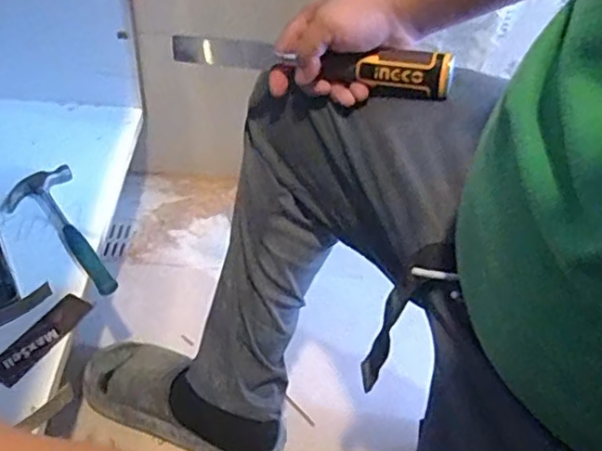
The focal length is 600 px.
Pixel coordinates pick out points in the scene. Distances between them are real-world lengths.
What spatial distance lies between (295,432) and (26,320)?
383 mm

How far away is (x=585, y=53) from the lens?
0.263 meters

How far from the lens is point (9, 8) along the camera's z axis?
0.864 metres

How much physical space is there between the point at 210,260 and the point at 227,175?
20.5 centimetres

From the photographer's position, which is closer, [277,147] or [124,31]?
[277,147]

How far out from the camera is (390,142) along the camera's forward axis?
0.538 meters

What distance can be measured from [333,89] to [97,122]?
1.890 feet

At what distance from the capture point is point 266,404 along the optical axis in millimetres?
714

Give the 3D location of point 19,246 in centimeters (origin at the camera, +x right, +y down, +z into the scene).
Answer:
(-38.2, 2.8, 78.8)

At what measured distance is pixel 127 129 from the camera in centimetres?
99.1

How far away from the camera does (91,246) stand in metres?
0.806

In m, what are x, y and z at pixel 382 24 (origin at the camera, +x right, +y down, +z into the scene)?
(0.068, -0.170, 0.521)

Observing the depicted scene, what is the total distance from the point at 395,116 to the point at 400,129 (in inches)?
0.61

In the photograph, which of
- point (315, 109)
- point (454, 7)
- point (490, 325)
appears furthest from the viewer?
point (315, 109)

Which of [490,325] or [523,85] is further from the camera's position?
[490,325]

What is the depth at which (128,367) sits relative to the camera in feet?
2.577

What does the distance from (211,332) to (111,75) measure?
1.594ft

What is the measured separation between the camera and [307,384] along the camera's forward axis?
865 mm

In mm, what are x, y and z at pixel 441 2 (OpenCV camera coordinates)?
(115, -184, 511)

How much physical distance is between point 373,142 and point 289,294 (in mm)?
226

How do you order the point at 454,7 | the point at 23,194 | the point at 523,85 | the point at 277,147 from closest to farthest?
the point at 523,85 → the point at 454,7 → the point at 277,147 → the point at 23,194

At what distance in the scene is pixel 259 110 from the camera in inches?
26.15
